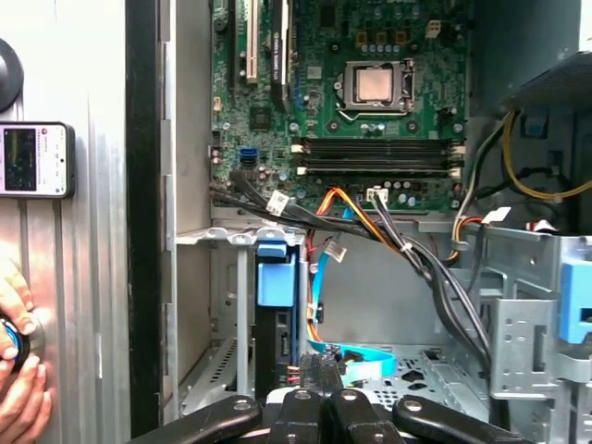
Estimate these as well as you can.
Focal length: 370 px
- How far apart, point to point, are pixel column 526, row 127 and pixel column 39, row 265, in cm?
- 52.6 centimetres.
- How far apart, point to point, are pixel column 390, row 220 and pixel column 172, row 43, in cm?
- 20.6 centimetres.
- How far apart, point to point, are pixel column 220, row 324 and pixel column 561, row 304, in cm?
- 29.6 centimetres.
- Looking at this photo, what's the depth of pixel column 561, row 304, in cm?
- 20.7 centimetres.
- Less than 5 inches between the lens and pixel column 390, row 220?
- Nope.
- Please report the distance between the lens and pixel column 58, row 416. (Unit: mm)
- 405 millimetres.
